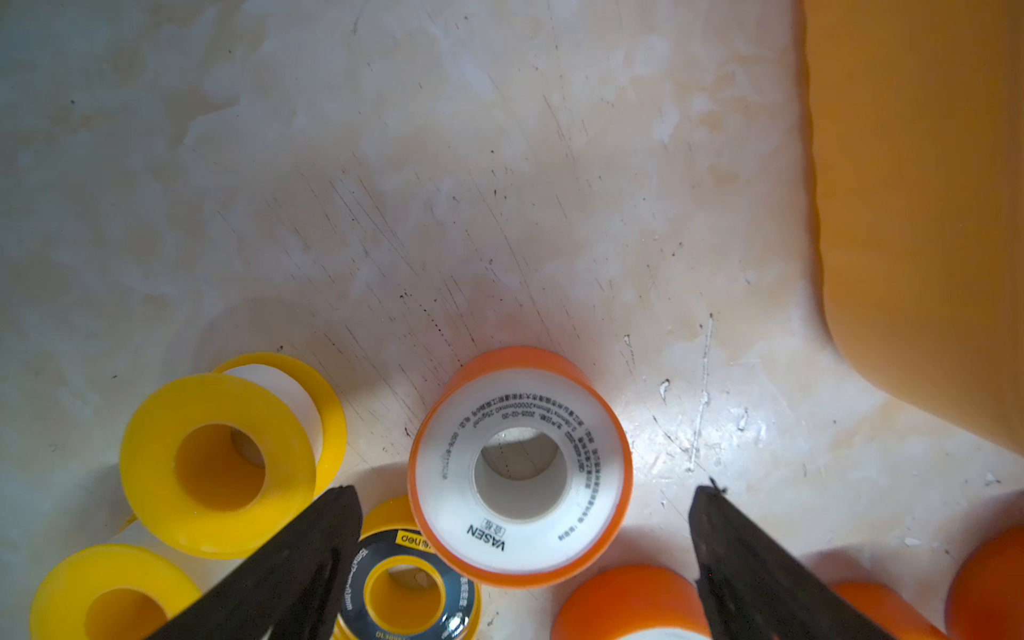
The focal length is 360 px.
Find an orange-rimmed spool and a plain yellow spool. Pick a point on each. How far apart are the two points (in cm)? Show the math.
Orange-rimmed spool: at (517, 534), depth ~ 11.6 cm
Plain yellow spool: at (211, 503), depth ~ 11.1 cm
Gap in the image plane ~ 9.6 cm
Depth gap = 11.6 - 11.1 = 0.5 cm
Total distance = sqrt(gap in the image plane**2 + depth gap**2) = sqrt(9.6**2 + 0.5**2) = 9.6 cm
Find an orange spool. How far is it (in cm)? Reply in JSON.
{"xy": [638, 601], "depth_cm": 12.8}
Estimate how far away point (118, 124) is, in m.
0.12
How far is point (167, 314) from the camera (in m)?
0.13
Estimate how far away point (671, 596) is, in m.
0.13
